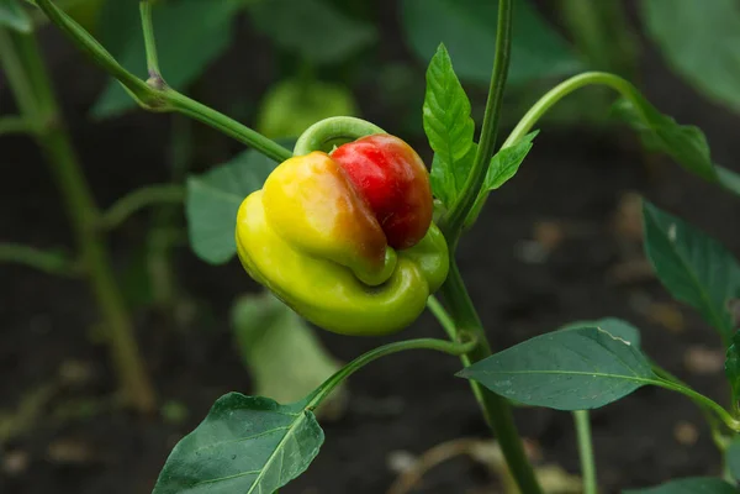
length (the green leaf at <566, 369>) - 0.073 meters
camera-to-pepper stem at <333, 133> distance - 0.518 meters
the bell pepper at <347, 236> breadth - 0.073 meters
